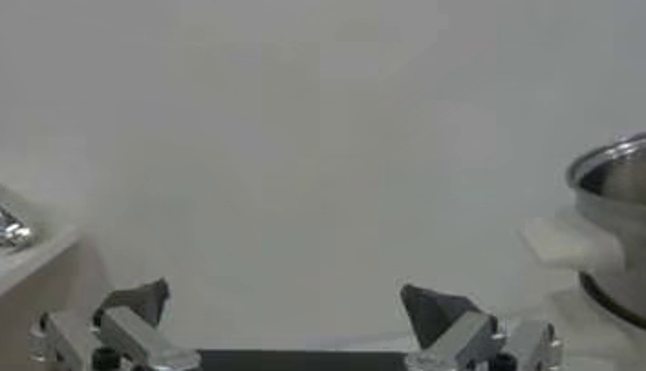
Operator: Okay, the spot at (555, 253) versus the spot at (204, 185): which one's closer to the camera?
Robot: the spot at (555, 253)
Operator: Kindly provide the distance between the spot at (224, 306) and the spot at (204, 185).
Robot: about 14.5 cm
Operator: The spot at (377, 81) is how far from the camera?
Robot: about 65.5 cm
Operator: What is the distance between the camera and the spot at (319, 286)?
Robot: about 70.0 cm
Operator: What's the range from the camera to the spot at (224, 306)?
Robot: about 70.9 cm
Operator: Work out how far the spot at (257, 262) is from the camera's viewpoint.
Robot: about 69.7 cm
